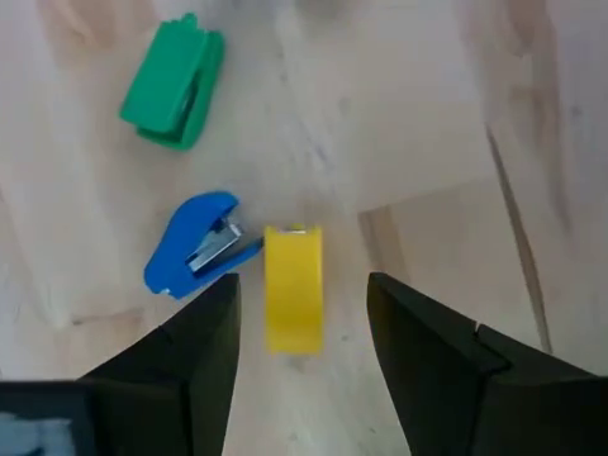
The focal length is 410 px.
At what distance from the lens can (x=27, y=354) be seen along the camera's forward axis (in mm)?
162

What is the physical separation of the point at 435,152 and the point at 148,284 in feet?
0.330

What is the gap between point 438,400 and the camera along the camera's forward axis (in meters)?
0.073

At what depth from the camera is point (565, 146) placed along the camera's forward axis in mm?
123

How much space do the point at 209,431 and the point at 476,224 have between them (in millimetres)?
98

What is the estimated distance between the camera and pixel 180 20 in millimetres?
120

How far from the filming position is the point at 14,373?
16.5cm

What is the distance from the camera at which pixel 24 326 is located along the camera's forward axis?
0.160 m

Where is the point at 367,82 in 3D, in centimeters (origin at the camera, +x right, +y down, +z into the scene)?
(1.9, -4.4, 12.8)

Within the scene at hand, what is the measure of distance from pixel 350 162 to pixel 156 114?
61 millimetres

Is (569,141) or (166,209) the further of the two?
(166,209)

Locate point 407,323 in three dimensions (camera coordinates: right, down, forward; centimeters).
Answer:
(2.0, 1.9, 8.4)

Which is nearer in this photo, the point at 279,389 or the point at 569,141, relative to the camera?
the point at 569,141

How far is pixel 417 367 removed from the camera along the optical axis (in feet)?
0.265

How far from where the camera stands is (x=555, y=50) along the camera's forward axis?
0.393 feet

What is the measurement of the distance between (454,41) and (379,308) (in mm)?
82

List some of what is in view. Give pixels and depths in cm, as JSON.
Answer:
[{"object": "green stapler", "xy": [172, 81], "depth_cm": 11.9}]
